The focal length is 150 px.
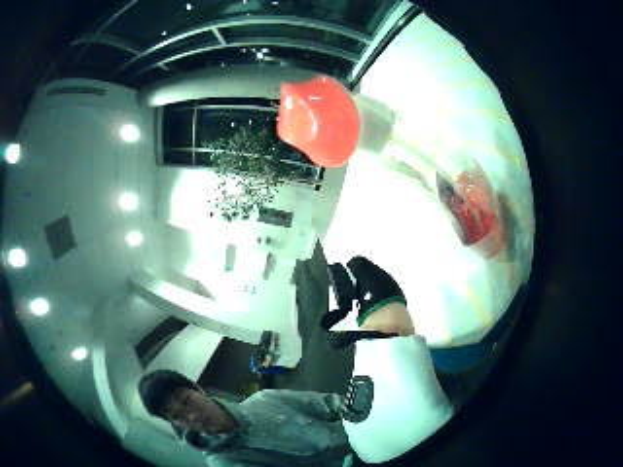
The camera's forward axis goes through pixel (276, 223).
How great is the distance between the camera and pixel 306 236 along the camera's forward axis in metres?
3.066

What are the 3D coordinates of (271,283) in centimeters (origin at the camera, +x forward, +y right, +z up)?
(351.9, -11.3, -146.4)

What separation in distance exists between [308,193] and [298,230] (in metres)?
0.769

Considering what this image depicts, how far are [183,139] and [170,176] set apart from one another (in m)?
0.890

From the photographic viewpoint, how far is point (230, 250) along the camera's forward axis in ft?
10.904

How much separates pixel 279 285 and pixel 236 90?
3928 mm

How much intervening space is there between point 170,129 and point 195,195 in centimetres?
173.6

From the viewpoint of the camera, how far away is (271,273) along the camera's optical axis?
3.433 meters

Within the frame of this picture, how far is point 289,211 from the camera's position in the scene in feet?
9.579

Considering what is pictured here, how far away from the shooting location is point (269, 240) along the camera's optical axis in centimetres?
316.2

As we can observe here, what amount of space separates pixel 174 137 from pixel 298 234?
3.555 meters

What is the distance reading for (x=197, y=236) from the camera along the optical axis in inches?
129.52

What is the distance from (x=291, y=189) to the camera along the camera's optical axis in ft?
9.220

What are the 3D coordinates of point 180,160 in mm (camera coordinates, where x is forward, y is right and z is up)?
(2899, -2183, 1430)

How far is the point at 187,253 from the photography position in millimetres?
3453

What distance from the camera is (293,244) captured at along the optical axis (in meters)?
3.156

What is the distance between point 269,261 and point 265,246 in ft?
1.339

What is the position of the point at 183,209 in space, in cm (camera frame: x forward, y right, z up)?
(310.4, -210.8, 32.2)
